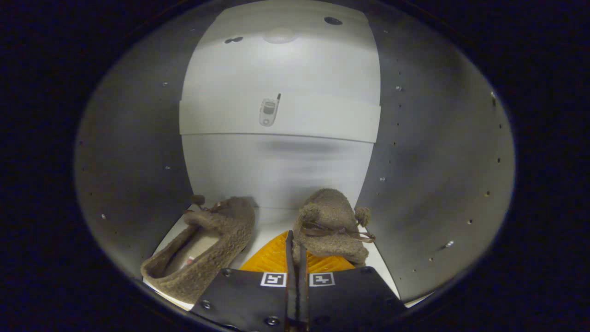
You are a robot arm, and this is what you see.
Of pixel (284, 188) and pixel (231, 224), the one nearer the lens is pixel (231, 224).
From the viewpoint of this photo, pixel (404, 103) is 14.1 cm away.
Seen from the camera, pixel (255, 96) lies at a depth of 19.1 cm.
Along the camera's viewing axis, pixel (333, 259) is 9.1 cm out.
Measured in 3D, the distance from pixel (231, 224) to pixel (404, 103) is 27.5 cm.
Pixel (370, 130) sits 21.8 cm from the camera.
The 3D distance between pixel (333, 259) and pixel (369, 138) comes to 21.2 cm.
